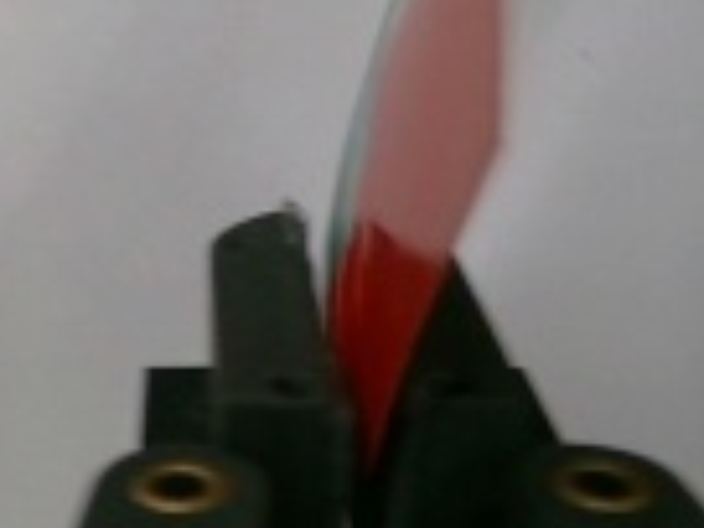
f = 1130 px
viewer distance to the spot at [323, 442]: 0.081 m
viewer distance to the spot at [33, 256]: 0.361 m
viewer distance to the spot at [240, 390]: 0.082 m
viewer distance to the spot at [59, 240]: 0.363 m
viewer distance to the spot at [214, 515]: 0.071 m
